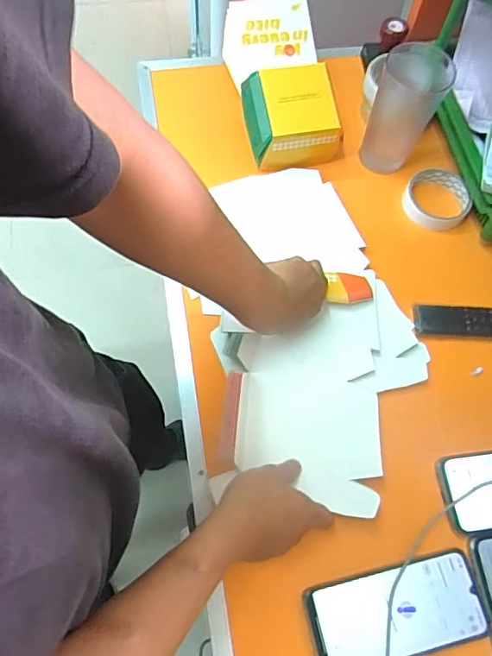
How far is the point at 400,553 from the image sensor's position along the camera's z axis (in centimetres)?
50.3

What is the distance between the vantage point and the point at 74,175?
193 millimetres

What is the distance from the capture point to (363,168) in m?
0.70

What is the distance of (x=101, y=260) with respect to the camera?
1.43m

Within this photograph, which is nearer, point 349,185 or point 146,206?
point 146,206

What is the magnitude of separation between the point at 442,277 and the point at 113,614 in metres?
0.60

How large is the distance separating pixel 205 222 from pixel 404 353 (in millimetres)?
340

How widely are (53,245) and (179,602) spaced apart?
1.22m

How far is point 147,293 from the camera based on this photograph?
1434 millimetres

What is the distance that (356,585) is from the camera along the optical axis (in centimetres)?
48.9

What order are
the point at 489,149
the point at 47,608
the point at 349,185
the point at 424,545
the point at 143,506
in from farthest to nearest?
the point at 143,506
the point at 349,185
the point at 489,149
the point at 424,545
the point at 47,608

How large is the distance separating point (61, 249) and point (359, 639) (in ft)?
4.11

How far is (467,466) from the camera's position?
1.784 ft

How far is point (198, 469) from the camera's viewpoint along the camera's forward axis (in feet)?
1.73

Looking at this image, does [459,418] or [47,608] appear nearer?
[47,608]

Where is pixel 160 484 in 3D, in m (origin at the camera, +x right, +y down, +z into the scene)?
(-0.219, 0.404, 1.293)

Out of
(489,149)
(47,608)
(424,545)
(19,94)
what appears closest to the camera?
(19,94)

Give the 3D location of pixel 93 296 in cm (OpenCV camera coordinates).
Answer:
(-43.9, -9.1, 144.5)

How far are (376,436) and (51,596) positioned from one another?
0.37 m

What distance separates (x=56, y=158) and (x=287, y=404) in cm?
41.7

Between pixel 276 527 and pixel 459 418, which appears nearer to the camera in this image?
pixel 276 527

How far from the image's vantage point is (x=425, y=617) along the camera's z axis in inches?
18.89

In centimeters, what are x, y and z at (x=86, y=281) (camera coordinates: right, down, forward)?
(-45.5, -13.2, 143.5)
